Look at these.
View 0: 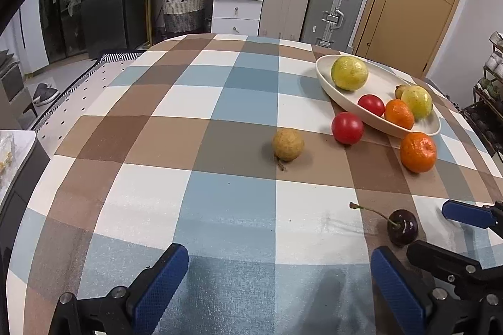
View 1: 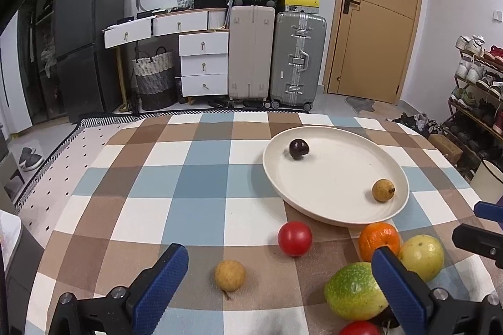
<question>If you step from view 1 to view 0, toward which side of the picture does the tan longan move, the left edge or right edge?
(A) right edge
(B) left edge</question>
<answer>B</answer>
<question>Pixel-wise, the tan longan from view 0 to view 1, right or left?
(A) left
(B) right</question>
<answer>B</answer>
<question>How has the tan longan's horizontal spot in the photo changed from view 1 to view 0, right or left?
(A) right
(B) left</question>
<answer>B</answer>
